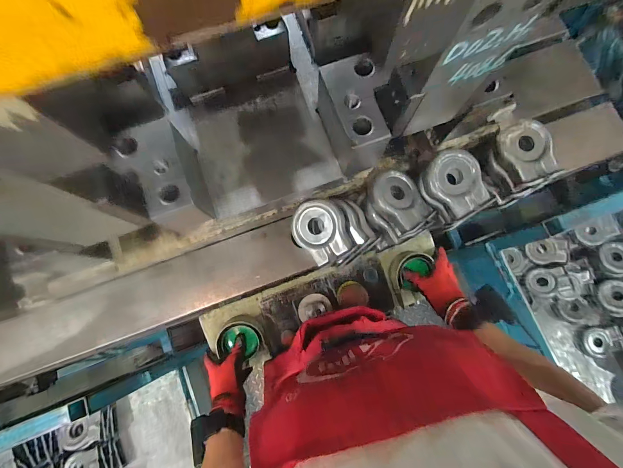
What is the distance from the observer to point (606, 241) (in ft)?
2.96

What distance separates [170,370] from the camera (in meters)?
0.95

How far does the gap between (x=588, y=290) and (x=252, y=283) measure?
1.01 m

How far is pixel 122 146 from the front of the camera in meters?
0.41

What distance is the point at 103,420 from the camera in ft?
2.85

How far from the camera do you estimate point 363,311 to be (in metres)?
0.53

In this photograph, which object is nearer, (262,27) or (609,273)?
(262,27)

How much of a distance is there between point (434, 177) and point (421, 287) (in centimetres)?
20.1

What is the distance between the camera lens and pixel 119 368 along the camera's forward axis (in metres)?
1.60

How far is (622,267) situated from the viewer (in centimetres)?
87.8

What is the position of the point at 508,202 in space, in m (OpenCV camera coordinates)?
(0.392, -0.062, 0.606)

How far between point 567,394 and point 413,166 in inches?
16.60

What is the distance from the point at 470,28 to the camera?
25.6 centimetres

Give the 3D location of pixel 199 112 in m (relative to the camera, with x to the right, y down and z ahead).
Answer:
(-0.190, -0.205, 0.516)

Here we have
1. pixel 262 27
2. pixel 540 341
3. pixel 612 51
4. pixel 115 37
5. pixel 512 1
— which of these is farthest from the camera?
pixel 612 51

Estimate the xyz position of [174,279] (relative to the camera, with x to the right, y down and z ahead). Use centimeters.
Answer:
(-26.4, 8.7, 58.4)

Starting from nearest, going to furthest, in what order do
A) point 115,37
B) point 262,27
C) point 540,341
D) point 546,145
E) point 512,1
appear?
point 115,37, point 512,1, point 262,27, point 546,145, point 540,341

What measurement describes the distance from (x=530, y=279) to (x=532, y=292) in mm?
42

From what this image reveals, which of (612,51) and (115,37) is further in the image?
(612,51)

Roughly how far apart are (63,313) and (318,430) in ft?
1.90

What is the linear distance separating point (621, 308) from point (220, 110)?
1190 millimetres

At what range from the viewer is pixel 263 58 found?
51.3 centimetres

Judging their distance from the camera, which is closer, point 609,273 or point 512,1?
point 512,1
